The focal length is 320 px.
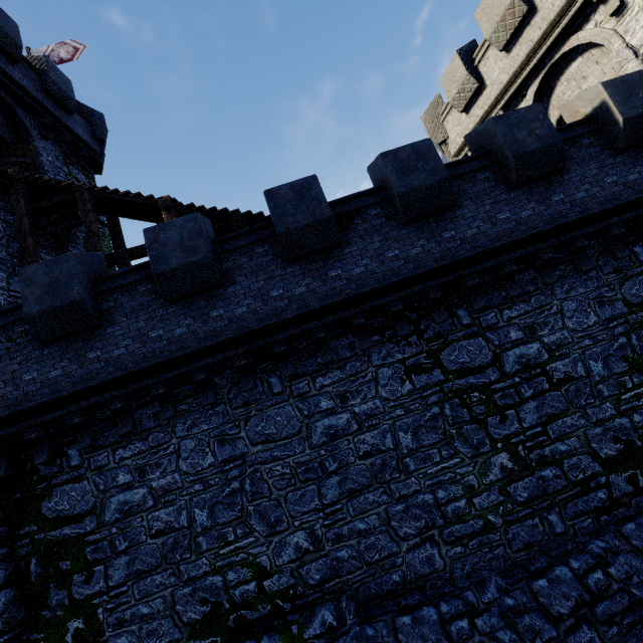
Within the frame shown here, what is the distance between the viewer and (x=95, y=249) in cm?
1004

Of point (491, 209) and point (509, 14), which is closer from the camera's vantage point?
point (491, 209)

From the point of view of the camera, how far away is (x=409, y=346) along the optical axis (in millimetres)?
7984

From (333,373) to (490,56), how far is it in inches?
539

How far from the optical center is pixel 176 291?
24.6ft

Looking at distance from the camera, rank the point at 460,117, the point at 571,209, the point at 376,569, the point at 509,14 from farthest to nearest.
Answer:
the point at 460,117
the point at 509,14
the point at 571,209
the point at 376,569

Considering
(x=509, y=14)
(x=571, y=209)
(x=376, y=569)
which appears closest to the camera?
(x=376, y=569)

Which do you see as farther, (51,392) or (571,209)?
(571,209)

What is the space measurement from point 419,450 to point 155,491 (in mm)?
6194

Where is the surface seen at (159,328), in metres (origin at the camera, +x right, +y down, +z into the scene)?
(-3.86, 0.16, 7.65)

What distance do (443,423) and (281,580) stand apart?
5002 mm

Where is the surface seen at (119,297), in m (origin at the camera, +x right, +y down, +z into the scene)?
(-4.91, -0.57, 7.80)

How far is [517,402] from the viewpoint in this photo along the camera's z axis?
7.69m

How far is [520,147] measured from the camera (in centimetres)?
786

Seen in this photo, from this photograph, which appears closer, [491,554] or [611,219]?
[491,554]

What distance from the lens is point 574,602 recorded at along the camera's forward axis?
248 inches

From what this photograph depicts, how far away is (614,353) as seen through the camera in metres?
7.89

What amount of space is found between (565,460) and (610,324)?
358 centimetres

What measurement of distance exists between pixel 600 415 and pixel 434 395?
154 inches

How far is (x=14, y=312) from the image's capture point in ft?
25.7

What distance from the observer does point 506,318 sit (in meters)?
8.09

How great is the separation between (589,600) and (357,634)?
15.1ft

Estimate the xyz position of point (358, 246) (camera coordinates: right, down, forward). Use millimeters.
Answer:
(910, -1857, 7977)
